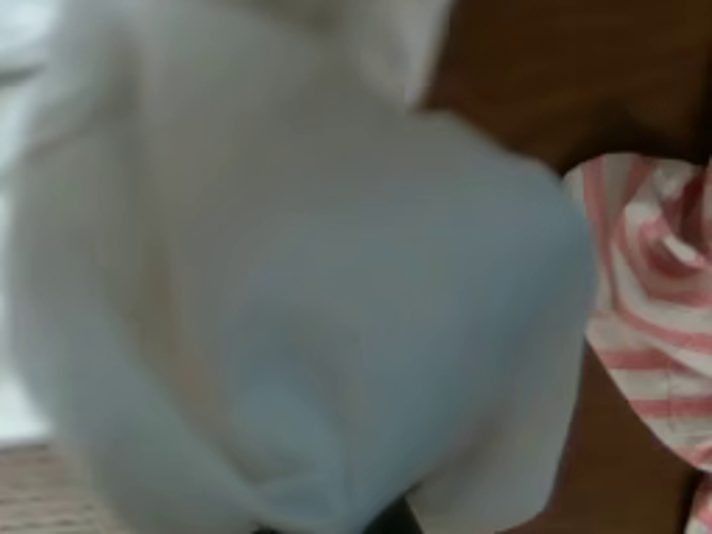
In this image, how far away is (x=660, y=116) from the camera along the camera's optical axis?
395 millimetres

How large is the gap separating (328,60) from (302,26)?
0.054ft

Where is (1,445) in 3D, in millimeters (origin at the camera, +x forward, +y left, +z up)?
(366, 142, -71)

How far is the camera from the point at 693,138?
398mm

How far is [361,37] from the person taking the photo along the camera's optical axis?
0.362 m

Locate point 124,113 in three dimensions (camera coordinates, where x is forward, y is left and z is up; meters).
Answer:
(0.337, 0.087, 0.058)

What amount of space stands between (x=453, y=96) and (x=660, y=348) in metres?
0.138

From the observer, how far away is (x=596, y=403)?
40.4 centimetres

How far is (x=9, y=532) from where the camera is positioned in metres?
0.370

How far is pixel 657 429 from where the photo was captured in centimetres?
40.6

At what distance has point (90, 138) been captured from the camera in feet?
1.106

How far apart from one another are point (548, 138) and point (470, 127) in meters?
0.035

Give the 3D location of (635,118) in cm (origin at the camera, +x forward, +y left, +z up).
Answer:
(39.3, -12.2, 6.5)

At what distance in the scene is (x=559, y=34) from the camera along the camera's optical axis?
38.3 cm

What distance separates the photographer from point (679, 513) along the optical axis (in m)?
0.416
